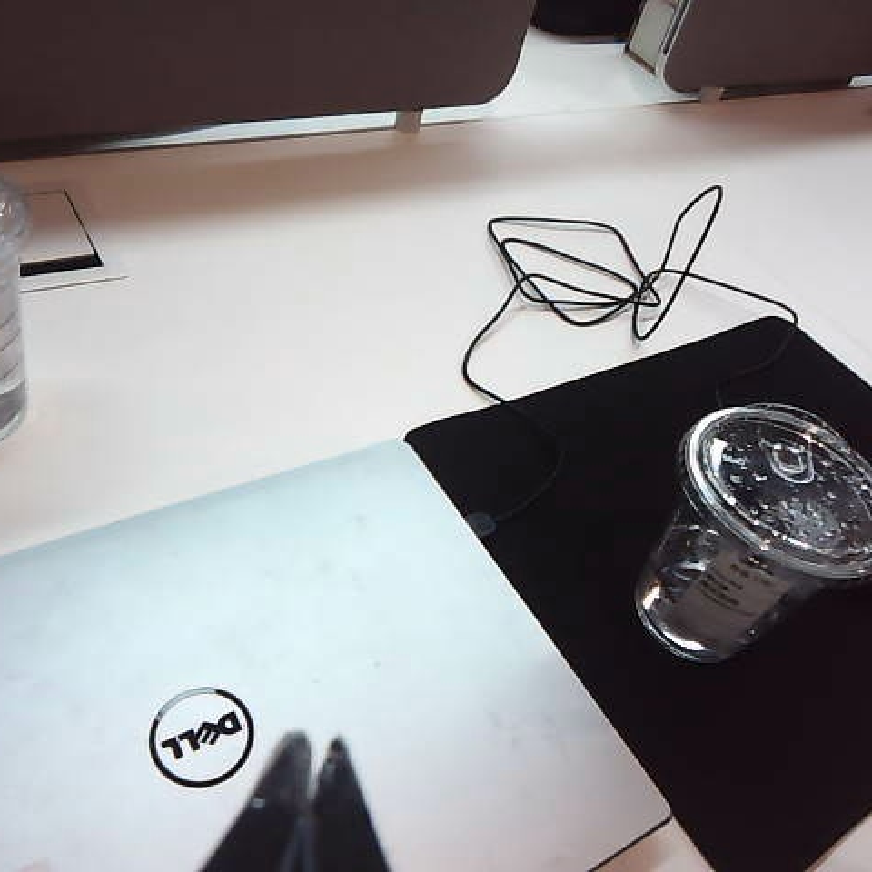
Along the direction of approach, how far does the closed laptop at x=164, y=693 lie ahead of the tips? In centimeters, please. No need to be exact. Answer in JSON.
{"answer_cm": 18}
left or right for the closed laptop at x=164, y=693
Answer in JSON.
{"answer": "left"}
